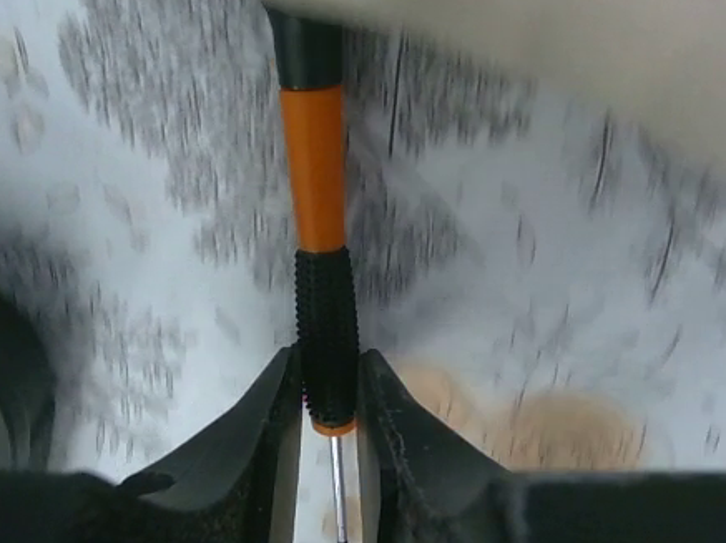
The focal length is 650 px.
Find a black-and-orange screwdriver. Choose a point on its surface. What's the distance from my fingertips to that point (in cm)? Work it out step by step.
Where the fingertips would meet: at (330, 359), depth ≈ 14.9 cm
Black-and-orange screwdriver: at (306, 42), depth ≈ 11.1 cm
Forward = object depth − fingertip depth = 11.1 − 14.9 = -3.8 cm
Right of the fingertips ≈ -0.4 cm
Down from the fingertips ≈ -5.9 cm
Straight-line distance = √(forward² + right² + down²) = √((-3.8)² + (-0.4)² + (-5.9)²) = 7.0 cm
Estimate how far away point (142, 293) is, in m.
0.15
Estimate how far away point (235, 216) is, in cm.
14.0
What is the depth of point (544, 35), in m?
0.09
